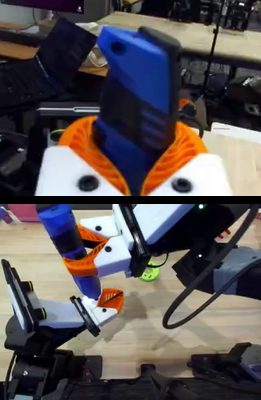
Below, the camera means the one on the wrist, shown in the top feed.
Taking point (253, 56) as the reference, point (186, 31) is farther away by 440 millimeters.
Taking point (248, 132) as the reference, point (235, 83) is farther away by 1536 millimeters.
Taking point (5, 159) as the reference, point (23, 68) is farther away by 693 millimeters.
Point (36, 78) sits 994 millimeters from the camera.
